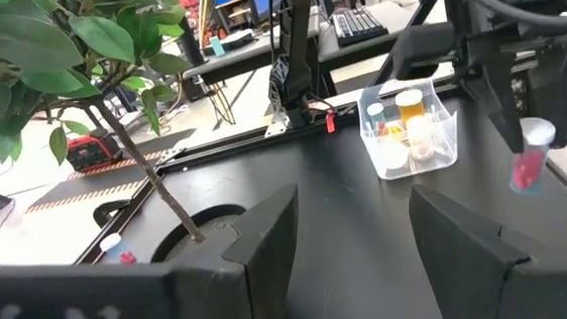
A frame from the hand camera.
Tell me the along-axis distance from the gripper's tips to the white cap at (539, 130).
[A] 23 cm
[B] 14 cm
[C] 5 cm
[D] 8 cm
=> B
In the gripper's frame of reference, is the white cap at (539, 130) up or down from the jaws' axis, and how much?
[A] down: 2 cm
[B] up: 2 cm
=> A
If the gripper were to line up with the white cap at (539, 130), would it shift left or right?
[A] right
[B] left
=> A
